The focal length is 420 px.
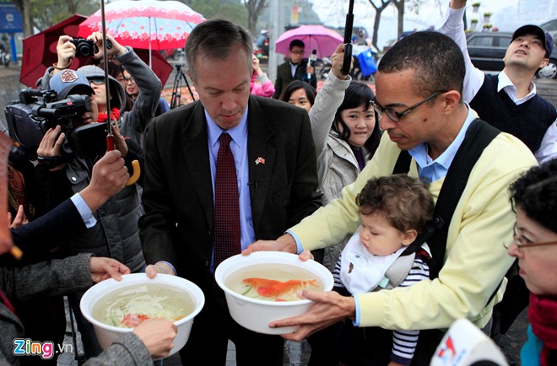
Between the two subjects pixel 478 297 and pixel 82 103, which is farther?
pixel 82 103

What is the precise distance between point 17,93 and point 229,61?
16.5m

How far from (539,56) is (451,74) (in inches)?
91.7

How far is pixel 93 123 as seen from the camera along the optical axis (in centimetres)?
215

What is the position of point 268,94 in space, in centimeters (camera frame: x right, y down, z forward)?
(-14, -130, 620)

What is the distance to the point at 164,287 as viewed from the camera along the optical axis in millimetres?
1715

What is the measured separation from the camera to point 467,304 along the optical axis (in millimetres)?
1497

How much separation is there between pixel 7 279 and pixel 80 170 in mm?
699

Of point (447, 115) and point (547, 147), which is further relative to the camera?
point (547, 147)

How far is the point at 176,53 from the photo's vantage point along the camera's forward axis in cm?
2714

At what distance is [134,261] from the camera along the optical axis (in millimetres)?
2691

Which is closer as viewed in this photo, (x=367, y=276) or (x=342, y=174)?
(x=367, y=276)

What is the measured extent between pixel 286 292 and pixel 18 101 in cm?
207

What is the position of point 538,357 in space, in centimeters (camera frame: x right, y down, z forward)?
(86, 57, 138)

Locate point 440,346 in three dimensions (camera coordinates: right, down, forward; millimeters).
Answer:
(334, 335, 860)

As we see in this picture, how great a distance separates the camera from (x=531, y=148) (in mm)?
3154

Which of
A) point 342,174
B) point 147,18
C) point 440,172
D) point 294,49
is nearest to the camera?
point 440,172

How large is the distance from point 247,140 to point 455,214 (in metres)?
1.07

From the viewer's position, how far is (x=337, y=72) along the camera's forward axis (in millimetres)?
2383

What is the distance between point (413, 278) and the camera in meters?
1.71

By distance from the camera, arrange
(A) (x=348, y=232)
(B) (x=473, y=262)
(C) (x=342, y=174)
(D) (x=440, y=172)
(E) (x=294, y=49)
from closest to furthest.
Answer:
(B) (x=473, y=262) < (D) (x=440, y=172) < (A) (x=348, y=232) < (C) (x=342, y=174) < (E) (x=294, y=49)

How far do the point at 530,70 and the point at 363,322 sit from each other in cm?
285

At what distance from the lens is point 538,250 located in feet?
4.10
